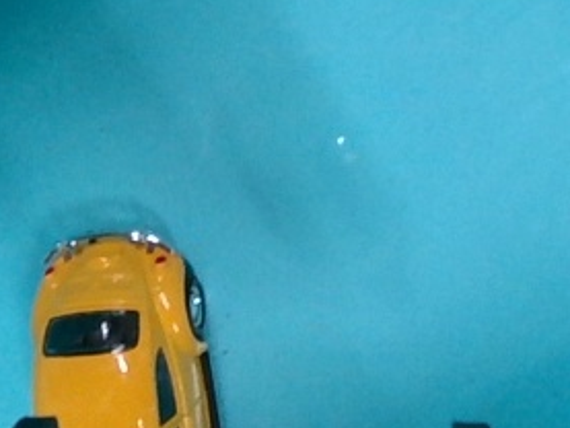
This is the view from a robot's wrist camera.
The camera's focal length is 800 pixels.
[INFO] estimated 3D distance, the point at x=505, y=173 to the car at x=134, y=414: 0.119 m.
[INFO] depth at the bin floor at x=474, y=116: 0.219 m.
[INFO] range to the point at x=505, y=173: 0.221 m.
[INFO] the car at x=134, y=414 camera distance: 0.213 m.
